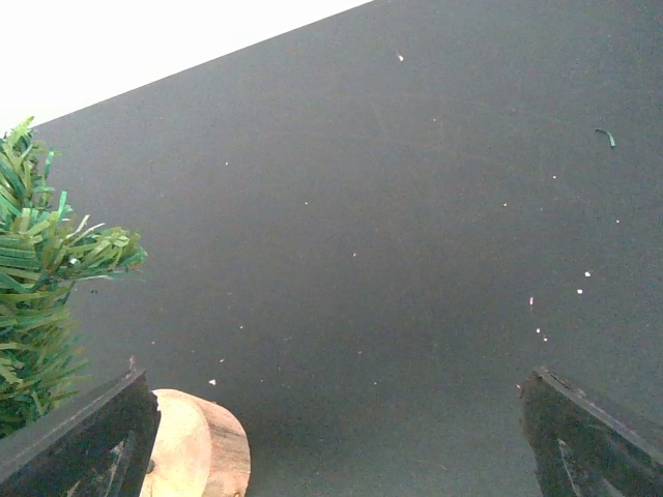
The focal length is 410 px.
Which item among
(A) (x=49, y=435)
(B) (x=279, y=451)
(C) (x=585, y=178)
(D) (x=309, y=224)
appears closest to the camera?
(A) (x=49, y=435)

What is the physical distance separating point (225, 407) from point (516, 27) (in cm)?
45.1

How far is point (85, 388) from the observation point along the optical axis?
361 millimetres

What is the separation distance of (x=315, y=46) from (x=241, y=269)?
0.32m

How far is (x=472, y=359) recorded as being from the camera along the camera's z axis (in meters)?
0.27

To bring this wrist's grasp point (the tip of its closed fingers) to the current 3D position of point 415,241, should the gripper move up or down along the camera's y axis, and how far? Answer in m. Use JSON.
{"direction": "up", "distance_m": 0.040}

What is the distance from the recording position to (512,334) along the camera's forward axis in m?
0.27

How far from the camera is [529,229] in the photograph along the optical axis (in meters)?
0.30

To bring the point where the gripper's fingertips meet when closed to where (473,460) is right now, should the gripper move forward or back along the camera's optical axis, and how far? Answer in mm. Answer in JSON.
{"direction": "forward", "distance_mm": 142}

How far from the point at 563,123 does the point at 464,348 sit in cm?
20.9

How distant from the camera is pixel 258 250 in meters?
0.37

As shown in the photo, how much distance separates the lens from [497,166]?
13.12 inches

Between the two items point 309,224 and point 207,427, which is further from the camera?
point 309,224

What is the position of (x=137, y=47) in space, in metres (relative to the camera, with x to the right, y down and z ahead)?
(-0.272, -0.290, 0.574)

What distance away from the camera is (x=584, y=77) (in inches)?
13.72

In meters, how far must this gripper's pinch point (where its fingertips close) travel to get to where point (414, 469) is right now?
0.19

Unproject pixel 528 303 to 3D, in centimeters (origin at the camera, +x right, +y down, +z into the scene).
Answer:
(13.5, 3.6, 27.1)

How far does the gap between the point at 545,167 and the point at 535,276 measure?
97 millimetres

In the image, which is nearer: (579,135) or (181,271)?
(579,135)

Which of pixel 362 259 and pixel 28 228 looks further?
pixel 362 259

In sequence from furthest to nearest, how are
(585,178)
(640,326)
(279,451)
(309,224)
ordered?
(309,224) → (585,178) → (279,451) → (640,326)

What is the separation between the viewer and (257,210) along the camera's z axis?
401 millimetres

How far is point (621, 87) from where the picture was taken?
33.1 centimetres

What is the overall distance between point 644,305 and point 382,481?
0.20 meters

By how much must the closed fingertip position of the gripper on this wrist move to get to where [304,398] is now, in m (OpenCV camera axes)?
(-0.019, 0.073, 0.195)

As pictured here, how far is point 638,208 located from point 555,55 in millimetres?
179

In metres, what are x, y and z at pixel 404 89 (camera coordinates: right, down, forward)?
(0.080, -0.166, 0.418)
